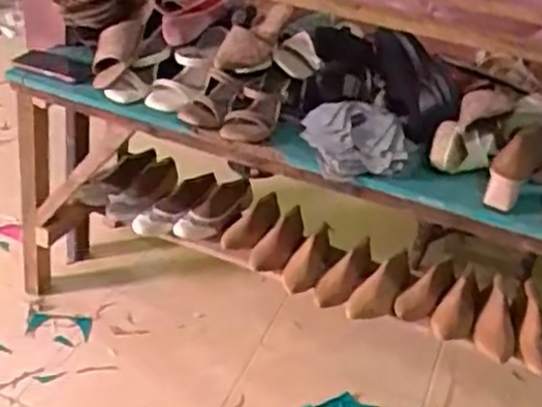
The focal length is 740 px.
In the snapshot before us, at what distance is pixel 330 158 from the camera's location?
130.7cm

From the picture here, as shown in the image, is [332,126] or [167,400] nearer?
[332,126]

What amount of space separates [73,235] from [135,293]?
222mm

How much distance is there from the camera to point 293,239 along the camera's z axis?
5.807ft

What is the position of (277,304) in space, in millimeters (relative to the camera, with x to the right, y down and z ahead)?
(16, 257, 1892)

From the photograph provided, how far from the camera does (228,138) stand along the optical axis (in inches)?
54.59

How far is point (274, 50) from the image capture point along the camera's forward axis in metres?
1.530

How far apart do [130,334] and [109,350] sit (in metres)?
0.081

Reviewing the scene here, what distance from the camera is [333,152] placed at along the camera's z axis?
52.13 inches

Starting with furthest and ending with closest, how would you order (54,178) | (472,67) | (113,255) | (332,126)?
(113,255) > (54,178) > (472,67) > (332,126)

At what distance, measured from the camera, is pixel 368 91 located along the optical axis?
145.2 centimetres

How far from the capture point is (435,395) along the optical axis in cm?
178.4

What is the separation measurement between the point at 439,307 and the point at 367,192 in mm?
411

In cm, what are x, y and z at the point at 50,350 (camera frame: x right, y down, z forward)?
(-51.7, 34.5, 172.0)

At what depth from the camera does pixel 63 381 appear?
1.661 metres

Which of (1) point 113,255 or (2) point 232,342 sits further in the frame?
(1) point 113,255

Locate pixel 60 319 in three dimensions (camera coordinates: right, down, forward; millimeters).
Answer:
(-516, 284, 1800)

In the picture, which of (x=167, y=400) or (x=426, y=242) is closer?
(x=167, y=400)

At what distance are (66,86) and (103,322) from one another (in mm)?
623

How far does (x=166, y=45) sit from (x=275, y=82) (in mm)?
245

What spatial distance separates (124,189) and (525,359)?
1043 mm

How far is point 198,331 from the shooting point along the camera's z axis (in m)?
1.847

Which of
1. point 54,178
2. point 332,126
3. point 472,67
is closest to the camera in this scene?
point 332,126
